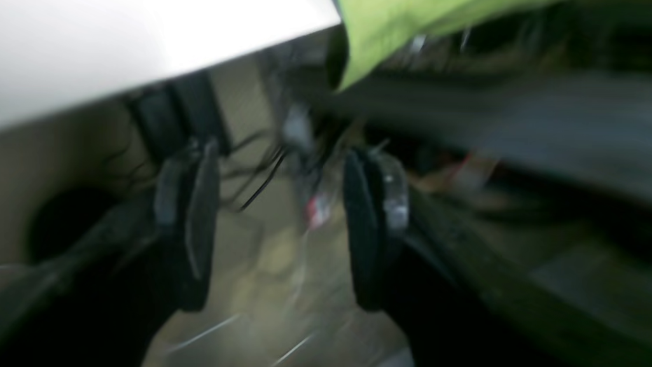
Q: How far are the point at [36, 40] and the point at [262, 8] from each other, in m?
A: 0.060 meters
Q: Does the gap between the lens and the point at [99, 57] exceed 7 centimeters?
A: yep
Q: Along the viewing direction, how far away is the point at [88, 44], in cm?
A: 9.4 centimeters
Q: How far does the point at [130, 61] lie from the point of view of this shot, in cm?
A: 9.9 centimeters
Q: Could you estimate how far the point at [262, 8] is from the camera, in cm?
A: 11.1 centimeters
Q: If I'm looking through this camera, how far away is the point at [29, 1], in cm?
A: 8.6 centimeters
